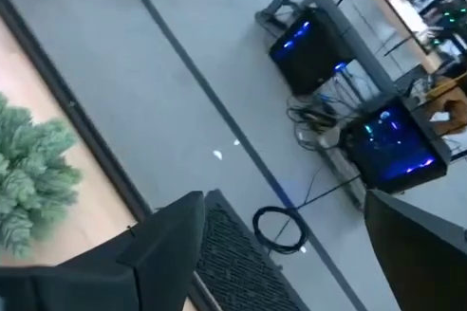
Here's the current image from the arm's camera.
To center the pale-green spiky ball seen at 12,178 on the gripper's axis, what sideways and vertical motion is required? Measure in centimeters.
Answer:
left 20.9 centimeters, down 5.4 centimeters
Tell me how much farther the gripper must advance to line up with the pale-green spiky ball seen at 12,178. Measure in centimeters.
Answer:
12.9 centimeters
